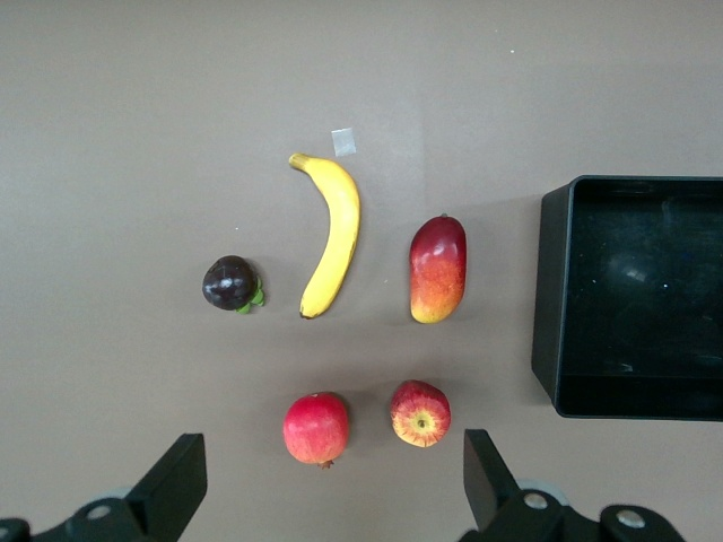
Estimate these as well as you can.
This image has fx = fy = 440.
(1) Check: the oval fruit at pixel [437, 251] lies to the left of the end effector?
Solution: no
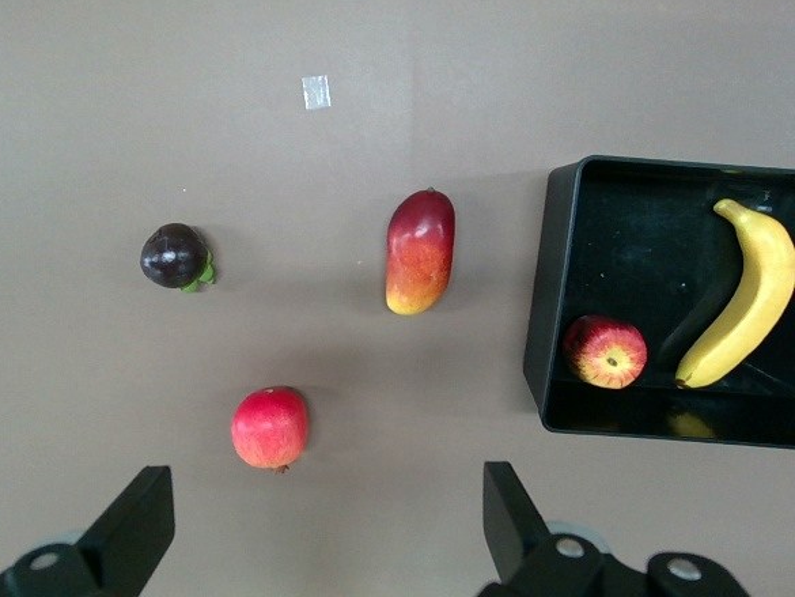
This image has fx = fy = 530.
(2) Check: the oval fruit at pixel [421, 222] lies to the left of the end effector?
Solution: no
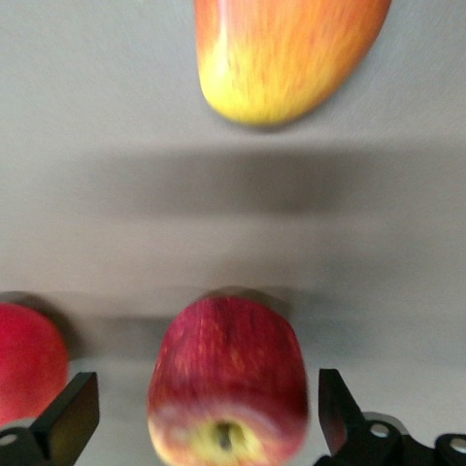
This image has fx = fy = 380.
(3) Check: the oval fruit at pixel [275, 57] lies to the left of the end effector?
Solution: no
